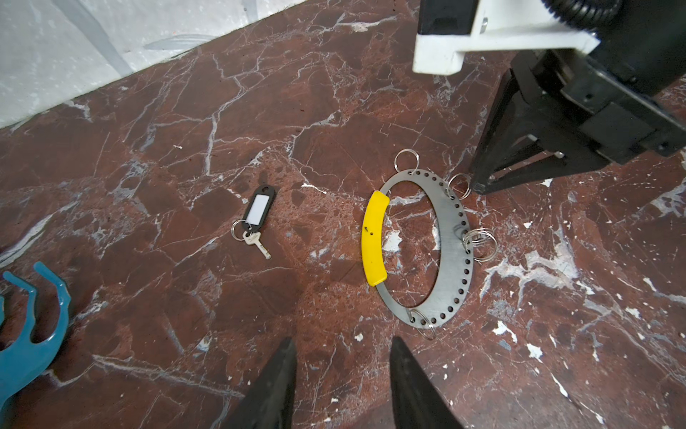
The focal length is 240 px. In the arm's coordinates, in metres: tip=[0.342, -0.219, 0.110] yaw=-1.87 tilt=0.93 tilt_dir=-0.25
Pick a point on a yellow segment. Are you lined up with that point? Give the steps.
Yellow segment: at (372, 256)
Going straight down, the gripper lands at: (348, 348)
Offset right in the image: about 0.023 m
Offset up in the image: about 0.065 m
Image right, in the arm's axes = (cos(yaw), sin(yaw)) = (cos(-1.87), sin(-1.87)) = (-0.295, -0.956)
Image up, in the arm's axes = (-sin(yaw), cos(yaw)) = (0.956, -0.295)
Move = offset right * image right + offset up * image up = 0.023 * (-0.295, -0.956) + 0.065 * (0.956, -0.295) = (0.055, -0.041) m
Goal = tip + move = (0.342, -0.219) + (0.055, -0.041) = (0.397, -0.260) m
Distance to move = sqrt(0.055^2 + (-0.041)^2) = 0.069 m
Lined up (within 0.02 m)? 0.069 >= 0.02, so no
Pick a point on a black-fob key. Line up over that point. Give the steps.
Black-fob key: at (265, 194)
Going straight down, the gripper lands at: (348, 348)
Offset right in the image: about -0.080 m
Offset up in the image: about 0.127 m
Image right, in the arm's axes = (cos(yaw), sin(yaw)) = (cos(-1.87), sin(-1.87)) = (-0.295, -0.956)
Image up, in the arm's axes = (-sin(yaw), cos(yaw)) = (0.956, -0.295)
Move = offset right * image right + offset up * image up = -0.080 * (-0.295, -0.956) + 0.127 * (0.956, -0.295) = (0.145, 0.039) m
Goal = tip + move = (0.342, -0.219) + (0.145, 0.039) = (0.487, -0.180) m
Distance to move = sqrt(0.145^2 + 0.039^2) = 0.150 m
Lined up before the move (within 0.02 m)? 0.150 >= 0.02, so no
